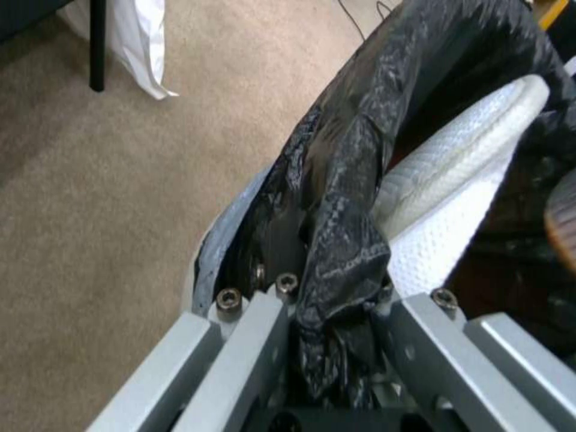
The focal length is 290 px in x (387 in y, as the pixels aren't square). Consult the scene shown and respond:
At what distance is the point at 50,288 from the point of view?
41.3cm

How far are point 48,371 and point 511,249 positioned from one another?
51.8 cm

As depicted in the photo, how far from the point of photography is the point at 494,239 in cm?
22.3

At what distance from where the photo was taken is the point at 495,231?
0.22 meters

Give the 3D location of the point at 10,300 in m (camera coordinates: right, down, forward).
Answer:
(-0.370, 0.087, 0.385)

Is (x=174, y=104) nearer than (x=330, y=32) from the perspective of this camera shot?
Yes

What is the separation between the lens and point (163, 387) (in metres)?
0.06

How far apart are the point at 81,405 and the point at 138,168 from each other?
1.035 feet

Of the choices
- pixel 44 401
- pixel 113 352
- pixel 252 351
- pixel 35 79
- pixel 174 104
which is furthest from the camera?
pixel 174 104

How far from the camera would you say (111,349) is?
41.8cm

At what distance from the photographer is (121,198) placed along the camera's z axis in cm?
52.1

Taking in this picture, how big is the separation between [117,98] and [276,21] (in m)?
0.70

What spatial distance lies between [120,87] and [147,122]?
8.2cm

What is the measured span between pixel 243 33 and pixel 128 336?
788 mm

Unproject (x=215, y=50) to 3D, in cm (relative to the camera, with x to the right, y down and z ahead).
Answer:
(-21.2, -35.4, 84.3)

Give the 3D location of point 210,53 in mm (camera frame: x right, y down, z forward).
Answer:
(-221, -339, 825)

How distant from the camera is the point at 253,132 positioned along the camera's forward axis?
76.8 cm

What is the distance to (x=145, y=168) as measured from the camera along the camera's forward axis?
0.57 meters

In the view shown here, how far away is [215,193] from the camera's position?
2.053 feet

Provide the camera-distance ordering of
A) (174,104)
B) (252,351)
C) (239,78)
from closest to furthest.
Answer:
1. (252,351)
2. (174,104)
3. (239,78)

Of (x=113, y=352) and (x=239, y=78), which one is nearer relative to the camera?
(x=113, y=352)

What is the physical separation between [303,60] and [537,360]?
1110 mm

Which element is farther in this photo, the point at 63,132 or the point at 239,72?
the point at 239,72
